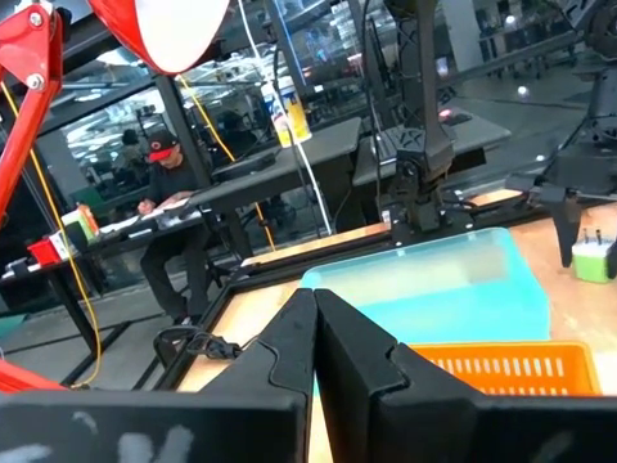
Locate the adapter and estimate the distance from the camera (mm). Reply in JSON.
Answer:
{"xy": [591, 264], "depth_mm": 460}

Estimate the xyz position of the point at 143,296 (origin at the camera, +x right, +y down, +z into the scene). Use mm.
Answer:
(-1468, 576, 3577)

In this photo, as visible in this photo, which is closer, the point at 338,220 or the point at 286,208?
the point at 338,220

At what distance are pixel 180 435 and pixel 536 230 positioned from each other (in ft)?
2.199

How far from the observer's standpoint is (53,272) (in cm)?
245.6

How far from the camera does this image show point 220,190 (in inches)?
43.52

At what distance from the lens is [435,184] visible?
65.5 centimetres

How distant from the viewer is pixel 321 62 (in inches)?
52.73

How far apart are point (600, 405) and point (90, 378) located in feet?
9.652

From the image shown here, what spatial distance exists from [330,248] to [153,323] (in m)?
2.592

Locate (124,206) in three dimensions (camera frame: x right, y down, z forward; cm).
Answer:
(-161.3, -21.8, 351.6)

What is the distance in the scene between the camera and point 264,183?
105.3 centimetres

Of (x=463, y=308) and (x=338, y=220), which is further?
(x=338, y=220)

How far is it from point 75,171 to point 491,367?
12.772 ft

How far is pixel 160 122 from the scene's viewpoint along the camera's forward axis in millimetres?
3347

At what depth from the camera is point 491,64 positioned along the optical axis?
324.9 cm

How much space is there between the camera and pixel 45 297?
13.104ft

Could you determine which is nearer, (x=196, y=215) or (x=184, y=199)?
(x=196, y=215)
